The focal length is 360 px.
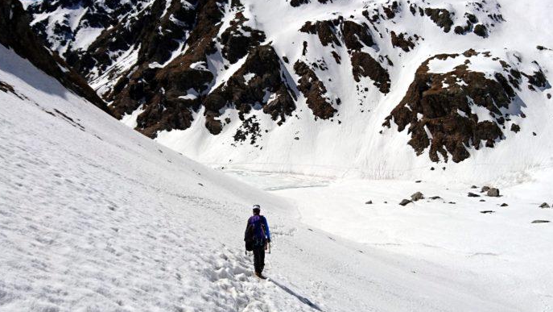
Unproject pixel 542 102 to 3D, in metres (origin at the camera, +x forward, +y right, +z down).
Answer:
(67.61, 52.07, -10.41)

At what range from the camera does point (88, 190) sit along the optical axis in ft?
41.4

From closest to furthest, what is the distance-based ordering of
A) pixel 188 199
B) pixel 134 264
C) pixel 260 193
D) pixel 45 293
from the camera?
pixel 45 293 < pixel 134 264 < pixel 188 199 < pixel 260 193

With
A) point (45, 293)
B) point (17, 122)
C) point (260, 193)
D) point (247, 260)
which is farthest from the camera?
point (260, 193)

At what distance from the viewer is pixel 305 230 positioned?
25.6m

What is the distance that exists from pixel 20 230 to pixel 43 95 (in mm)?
27931

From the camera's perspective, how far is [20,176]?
10317 millimetres

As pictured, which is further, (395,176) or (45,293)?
(395,176)

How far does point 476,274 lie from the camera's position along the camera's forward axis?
81.9 feet

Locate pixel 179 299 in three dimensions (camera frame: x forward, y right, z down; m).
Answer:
(7.76, -1.98, 2.93)

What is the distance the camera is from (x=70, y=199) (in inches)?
425

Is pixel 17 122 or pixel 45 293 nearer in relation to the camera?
pixel 45 293

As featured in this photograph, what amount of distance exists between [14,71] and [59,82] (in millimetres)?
6158

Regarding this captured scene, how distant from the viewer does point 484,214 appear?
38.9m

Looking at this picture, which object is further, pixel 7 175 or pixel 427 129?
pixel 427 129

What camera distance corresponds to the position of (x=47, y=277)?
6.05 metres

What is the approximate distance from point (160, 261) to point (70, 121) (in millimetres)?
21864

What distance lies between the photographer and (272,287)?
1128cm

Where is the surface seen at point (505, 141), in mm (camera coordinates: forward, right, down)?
(63219, 41599, -2654)

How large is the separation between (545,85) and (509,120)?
1418cm

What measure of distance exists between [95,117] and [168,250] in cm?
2936

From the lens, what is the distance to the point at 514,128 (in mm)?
64390

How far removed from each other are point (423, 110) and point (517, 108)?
1738cm
